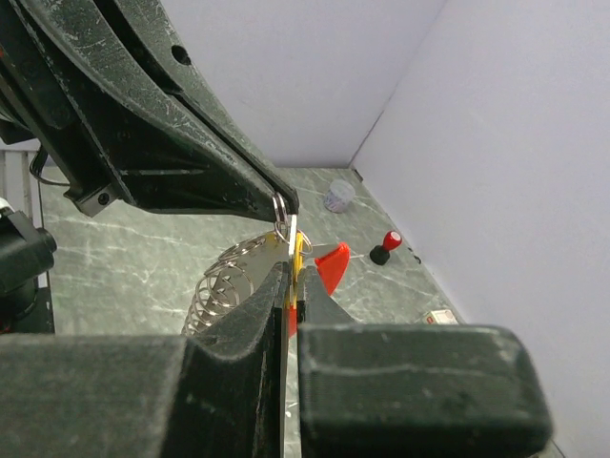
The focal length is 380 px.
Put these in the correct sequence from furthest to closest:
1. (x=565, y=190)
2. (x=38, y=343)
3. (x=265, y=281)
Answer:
(x=565, y=190) > (x=265, y=281) > (x=38, y=343)

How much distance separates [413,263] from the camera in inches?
33.67

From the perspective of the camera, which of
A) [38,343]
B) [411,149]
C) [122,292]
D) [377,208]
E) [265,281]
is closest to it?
[38,343]

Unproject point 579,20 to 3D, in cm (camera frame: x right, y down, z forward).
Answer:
(42.8, -32.8, 59.2)

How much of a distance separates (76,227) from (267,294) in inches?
23.12

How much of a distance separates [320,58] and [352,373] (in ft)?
2.603

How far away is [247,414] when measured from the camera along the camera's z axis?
56 millimetres

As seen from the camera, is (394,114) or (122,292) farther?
(394,114)

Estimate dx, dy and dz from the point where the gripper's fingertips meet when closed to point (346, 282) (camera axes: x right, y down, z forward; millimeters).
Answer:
(70, 93, 580)

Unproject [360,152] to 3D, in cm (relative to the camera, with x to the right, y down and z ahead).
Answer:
(13.3, -20.2, 102.3)

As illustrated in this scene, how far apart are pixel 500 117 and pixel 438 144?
14.3cm

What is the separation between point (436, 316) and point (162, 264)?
0.503 metres

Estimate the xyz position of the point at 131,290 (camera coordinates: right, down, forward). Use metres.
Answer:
(-0.264, 0.094, 0.543)

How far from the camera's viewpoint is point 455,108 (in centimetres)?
78.6

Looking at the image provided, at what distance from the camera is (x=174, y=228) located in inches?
25.62

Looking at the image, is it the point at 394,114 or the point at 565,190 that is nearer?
the point at 565,190

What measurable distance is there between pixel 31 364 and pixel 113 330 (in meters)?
0.540

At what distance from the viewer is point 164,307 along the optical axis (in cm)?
54.7

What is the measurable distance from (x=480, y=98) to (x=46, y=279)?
31.62 inches

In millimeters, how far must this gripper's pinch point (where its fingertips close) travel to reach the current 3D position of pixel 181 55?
105

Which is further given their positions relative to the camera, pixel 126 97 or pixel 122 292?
pixel 122 292

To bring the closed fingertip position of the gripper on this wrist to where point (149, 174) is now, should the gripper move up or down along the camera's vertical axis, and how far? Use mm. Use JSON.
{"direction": "up", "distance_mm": 41}

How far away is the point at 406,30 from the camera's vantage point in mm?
787

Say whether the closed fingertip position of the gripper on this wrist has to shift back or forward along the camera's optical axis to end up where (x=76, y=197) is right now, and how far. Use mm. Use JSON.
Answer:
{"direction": "forward", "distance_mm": 27}

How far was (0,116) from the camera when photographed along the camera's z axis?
188 millimetres

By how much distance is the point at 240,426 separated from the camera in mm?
53

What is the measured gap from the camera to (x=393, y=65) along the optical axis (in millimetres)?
847
